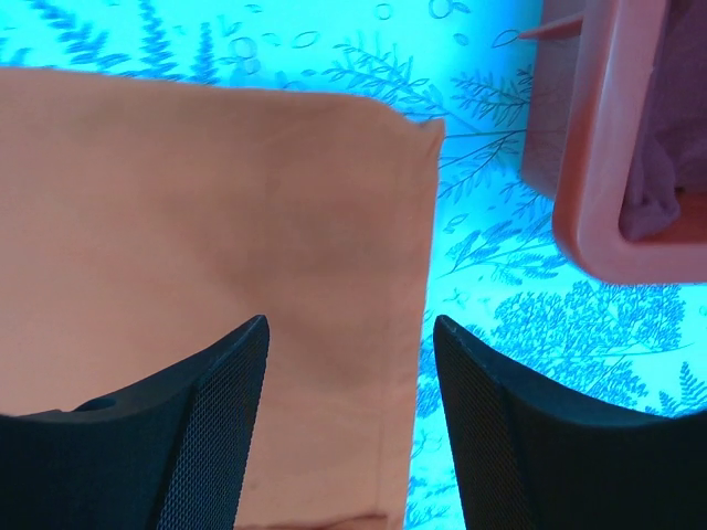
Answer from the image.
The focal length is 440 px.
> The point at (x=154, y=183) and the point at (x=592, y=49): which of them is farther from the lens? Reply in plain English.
Farther: the point at (x=154, y=183)
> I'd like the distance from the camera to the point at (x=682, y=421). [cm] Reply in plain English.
Looks like 4.0 centimetres.
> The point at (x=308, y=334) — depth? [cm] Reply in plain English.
That's 21.4 centimetres.
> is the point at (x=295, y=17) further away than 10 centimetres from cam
Yes
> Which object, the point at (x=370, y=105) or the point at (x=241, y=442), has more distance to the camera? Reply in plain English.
It would be the point at (x=370, y=105).
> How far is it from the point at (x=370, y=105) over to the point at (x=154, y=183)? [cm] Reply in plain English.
Approximately 9.6 centimetres.
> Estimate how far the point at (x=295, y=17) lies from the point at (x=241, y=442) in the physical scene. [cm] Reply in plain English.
That's roughly 15.1 centimetres.
